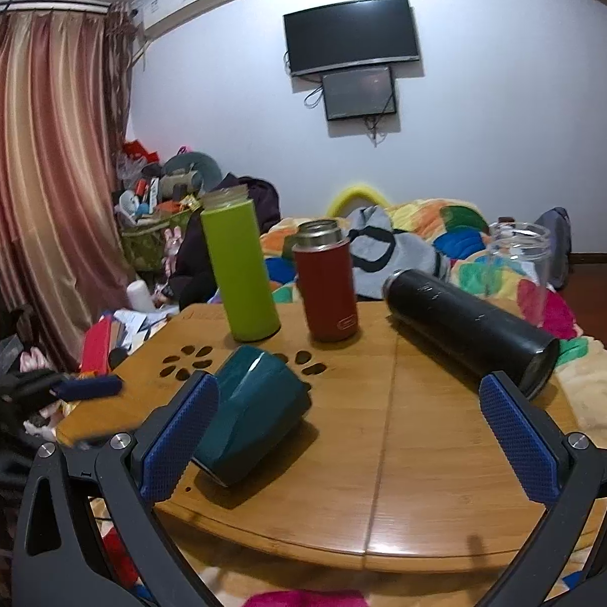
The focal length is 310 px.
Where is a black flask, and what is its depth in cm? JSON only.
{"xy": [469, 327], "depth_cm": 24.3}
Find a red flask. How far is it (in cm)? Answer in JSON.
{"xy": [327, 284], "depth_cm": 31.3}
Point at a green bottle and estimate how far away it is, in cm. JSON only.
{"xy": [239, 269], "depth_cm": 32.7}
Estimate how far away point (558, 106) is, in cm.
129.0
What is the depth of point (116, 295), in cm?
156.5
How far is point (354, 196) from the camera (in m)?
1.790
